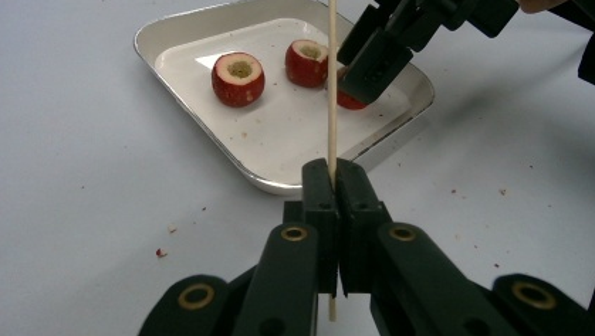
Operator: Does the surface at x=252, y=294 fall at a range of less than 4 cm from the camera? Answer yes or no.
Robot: no
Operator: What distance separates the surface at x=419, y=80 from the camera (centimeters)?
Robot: about 21.1 cm
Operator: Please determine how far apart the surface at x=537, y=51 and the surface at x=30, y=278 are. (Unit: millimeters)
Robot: about 427 mm
